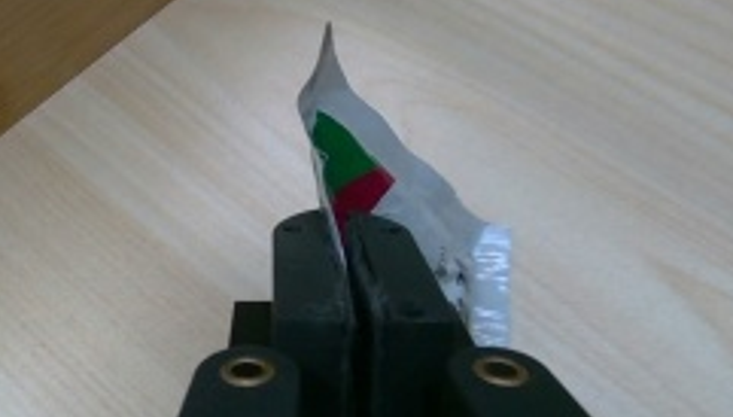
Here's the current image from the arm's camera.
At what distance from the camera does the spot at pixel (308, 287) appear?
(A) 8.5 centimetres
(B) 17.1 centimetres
(A) 8.5 centimetres
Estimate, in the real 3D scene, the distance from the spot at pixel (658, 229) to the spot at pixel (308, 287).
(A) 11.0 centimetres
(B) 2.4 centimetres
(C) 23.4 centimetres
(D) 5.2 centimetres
(A) 11.0 centimetres
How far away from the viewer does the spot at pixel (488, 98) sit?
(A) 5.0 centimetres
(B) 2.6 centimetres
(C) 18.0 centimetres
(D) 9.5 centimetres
(C) 18.0 centimetres
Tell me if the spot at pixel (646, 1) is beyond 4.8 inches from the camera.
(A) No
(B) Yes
(B) Yes
